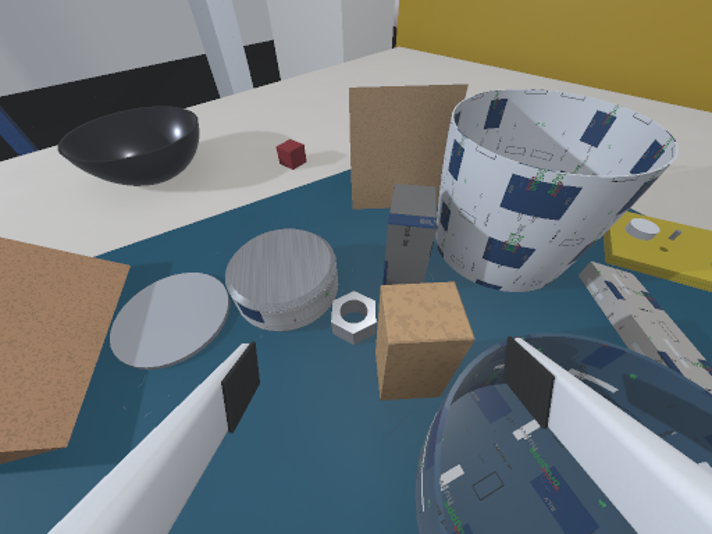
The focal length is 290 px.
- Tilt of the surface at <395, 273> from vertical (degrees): 0
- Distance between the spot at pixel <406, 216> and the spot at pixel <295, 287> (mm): 92
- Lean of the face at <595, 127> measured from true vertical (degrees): 2
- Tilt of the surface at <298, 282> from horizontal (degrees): 0
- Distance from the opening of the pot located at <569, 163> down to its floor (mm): 111
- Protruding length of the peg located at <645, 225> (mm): 8
